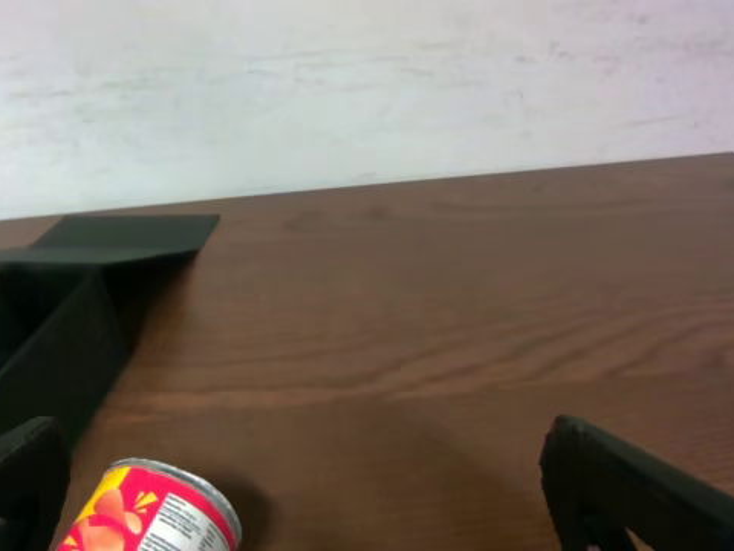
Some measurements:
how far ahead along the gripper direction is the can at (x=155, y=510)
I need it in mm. 63 mm
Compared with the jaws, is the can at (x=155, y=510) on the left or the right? left
